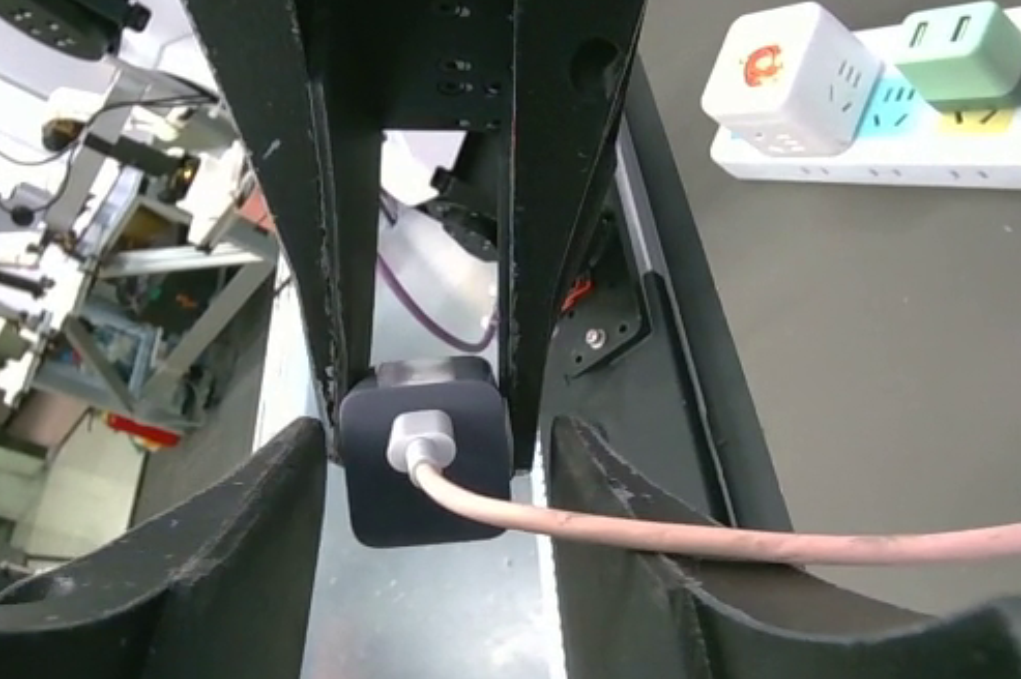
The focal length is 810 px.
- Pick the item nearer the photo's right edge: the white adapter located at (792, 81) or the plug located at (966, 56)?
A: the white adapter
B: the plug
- B
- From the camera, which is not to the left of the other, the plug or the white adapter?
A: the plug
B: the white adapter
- A
